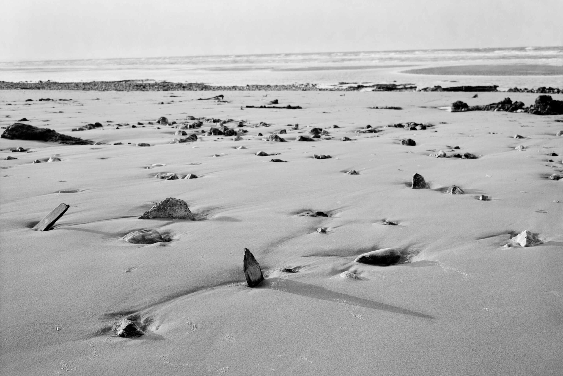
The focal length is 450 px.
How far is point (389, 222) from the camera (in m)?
2.488
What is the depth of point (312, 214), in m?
2.635
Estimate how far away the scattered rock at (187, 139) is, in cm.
536.7
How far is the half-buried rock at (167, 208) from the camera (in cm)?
249.4
